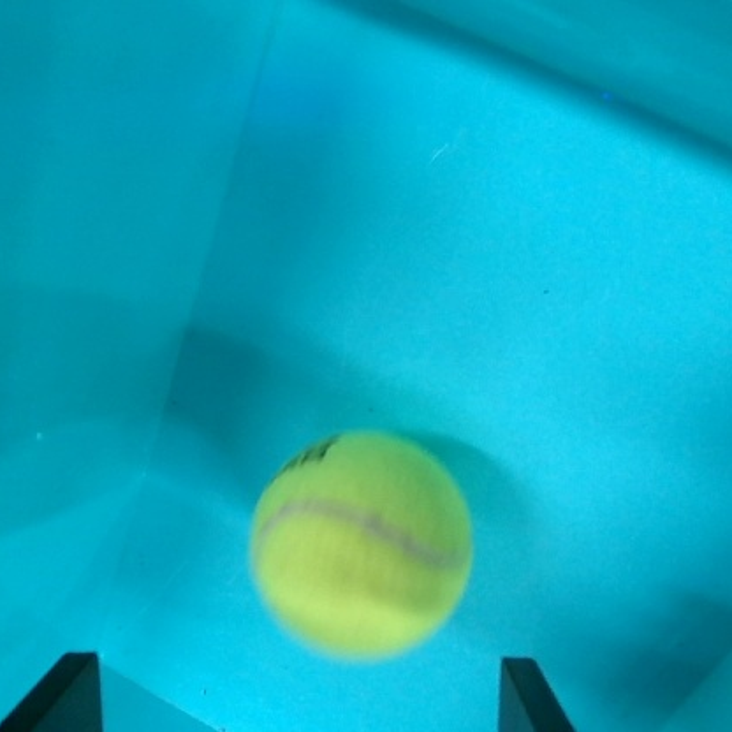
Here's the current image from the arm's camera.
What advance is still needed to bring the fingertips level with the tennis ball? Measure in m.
0.031 m

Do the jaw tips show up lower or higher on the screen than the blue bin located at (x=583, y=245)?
Lower

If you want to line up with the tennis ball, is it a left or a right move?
Right

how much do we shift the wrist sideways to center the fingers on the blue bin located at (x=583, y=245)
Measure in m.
Right 0.076 m

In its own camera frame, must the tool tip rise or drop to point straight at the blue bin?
Up

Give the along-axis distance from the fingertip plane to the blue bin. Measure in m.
0.039 m

